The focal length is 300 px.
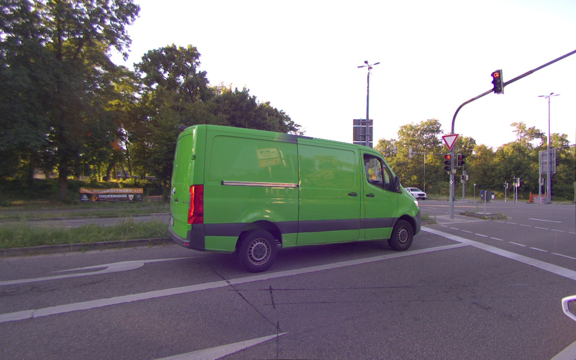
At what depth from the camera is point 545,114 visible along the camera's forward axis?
40931 millimetres

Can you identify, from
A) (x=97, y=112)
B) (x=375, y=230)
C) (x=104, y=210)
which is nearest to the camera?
(x=375, y=230)

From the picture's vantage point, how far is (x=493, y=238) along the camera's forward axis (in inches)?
326

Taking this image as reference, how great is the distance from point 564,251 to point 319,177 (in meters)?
6.06

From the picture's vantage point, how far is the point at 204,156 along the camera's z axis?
177 inches

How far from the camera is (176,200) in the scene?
468cm

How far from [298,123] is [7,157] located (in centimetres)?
5377

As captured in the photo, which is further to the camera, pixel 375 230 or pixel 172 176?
pixel 375 230

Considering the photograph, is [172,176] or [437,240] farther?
[437,240]

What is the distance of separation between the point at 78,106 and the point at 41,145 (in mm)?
3205

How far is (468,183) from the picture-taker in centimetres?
6320

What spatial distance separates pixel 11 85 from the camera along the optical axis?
14.6 metres

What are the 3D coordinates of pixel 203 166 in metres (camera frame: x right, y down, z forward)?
(-1.31, -0.22, 4.47)

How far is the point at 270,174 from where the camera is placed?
16.6ft

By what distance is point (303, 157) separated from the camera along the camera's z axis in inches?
215

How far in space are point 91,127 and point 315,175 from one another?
20.5 m

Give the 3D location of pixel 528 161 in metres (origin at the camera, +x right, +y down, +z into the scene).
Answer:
(53.45, -4.53, 66.37)

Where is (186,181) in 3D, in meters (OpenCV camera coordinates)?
(-1.59, -0.01, 4.51)

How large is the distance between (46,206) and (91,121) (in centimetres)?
728

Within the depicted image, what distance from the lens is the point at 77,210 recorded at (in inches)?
592

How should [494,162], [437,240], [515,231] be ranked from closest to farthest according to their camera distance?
[437,240] → [515,231] → [494,162]

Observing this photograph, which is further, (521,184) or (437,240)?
(521,184)

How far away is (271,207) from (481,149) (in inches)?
2859
